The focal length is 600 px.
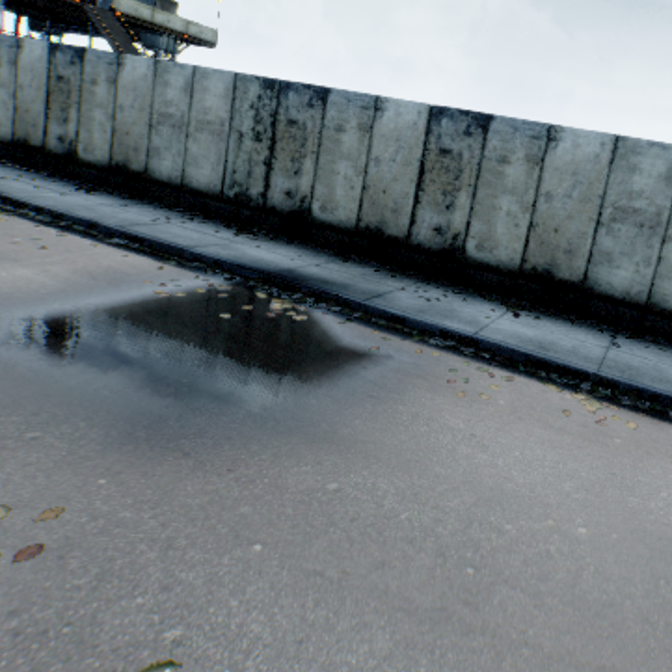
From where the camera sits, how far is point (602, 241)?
1011 cm

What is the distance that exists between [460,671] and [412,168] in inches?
389

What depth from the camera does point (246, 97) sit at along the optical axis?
1352cm

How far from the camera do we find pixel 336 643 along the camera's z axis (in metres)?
3.60

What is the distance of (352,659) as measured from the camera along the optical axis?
11.5 ft

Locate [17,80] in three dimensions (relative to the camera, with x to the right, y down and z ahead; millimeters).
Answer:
(-8497, -7056, 17256)

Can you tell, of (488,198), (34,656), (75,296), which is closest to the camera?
(34,656)

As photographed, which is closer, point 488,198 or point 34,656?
point 34,656

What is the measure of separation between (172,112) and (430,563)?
1336 centimetres

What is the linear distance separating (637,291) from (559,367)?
10.5 ft

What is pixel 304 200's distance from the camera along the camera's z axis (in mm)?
13282

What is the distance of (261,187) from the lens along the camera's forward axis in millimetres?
13802

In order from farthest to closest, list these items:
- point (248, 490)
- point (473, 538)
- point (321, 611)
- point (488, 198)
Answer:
point (488, 198)
point (248, 490)
point (473, 538)
point (321, 611)

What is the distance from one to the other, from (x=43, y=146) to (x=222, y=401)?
14.1m

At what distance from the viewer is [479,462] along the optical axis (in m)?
5.63

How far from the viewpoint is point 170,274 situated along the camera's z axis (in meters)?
10.3

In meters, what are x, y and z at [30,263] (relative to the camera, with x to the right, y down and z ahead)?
(-4.44, -1.17, 9.77)

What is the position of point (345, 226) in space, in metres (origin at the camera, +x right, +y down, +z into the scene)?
(0.26, -2.42, 12.87)

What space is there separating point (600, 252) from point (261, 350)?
6.47 meters

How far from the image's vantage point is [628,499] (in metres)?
5.28

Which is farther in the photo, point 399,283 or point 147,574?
point 399,283

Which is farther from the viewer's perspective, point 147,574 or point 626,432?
point 626,432

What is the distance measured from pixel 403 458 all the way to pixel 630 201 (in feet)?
23.3
